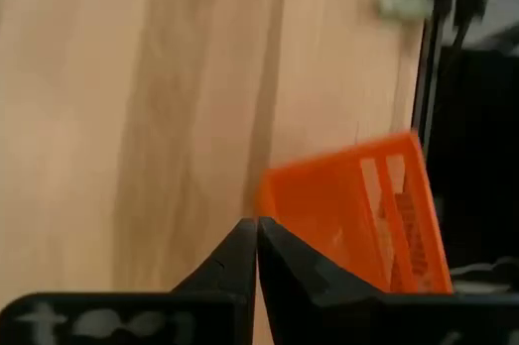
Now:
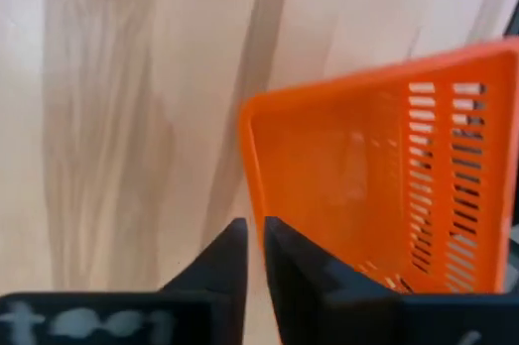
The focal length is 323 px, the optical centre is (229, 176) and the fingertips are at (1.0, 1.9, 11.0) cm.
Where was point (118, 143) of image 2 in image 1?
[168, 214]
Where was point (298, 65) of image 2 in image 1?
[286, 156]
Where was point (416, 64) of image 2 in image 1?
[357, 146]
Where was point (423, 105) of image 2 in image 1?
[371, 175]
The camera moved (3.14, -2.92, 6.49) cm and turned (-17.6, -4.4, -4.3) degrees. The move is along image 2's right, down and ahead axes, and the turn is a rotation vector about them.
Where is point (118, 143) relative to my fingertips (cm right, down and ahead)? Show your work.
Same point in image 1: (168, 214)
Lens distortion: small
Corrected for the turn = (168, 214) rotated by (17.6, 4.4, 4.3) degrees = (194, 110)
Shift in x = 194 - 118 = 76 px
Pixels from centre = 194 - 229 = -35 px
Depth = (focal length * move right - pixels from centre * move ahead) / shift = (323 * 3.14 - (-35) * 6.49) / 76 = (1014.22 - (-227.15)) / 76 = 1241.37 / 76 = 16.3 cm
Right of the camera = (x - centre x) * depth / focal length = (118 - 229) * 16.3 / 323 = -5.6 cm
Down from the camera = (y - centre y) * depth / focal length = (143 - 176) * 16.3 / 323 = -1.7 cm
From the fingertips = (right, down, depth) - fingertips = (-5.6, -1.7, 16.3) - (1.0, 1.9, 11.0) = (-6.6, -3.6, 5.3) cm
Is that point where the fingertips would close? no
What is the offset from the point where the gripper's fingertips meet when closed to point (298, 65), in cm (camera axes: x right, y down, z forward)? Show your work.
Same point in image 1: (286, 156)
Lens distortion: small
Corrected for the turn = (286, 156) rotated by (17.6, 4.4, 4.3) degrees = (322, 56)
Shift in x = 322 - 298 = 24 px
Pixels from centre = 322 - 229 = 93 px
Depth = (focal length * move right - pixels from centre * move ahead) / shift = (323 * 3.14 - 93 * 6.49) / 24 = (1014.22 - 603.57) / 24 = 410.65 / 24 = 17.1 cm
Right of the camera = (x - centre x) * depth / focal length = (298 - 229) * 17.1 / 323 = 3.7 cm
Down from the camera = (y - centre y) * depth / focal length = (65 - 176) * 17.1 / 323 = -5.9 cm
From the fingertips = (right, down, depth) - fingertips = (3.7, -5.9, 17.1) - (1.0, 1.9, 11.0) = (2.7, -7.8, 6.1) cm
Is that point where the fingertips would close? no
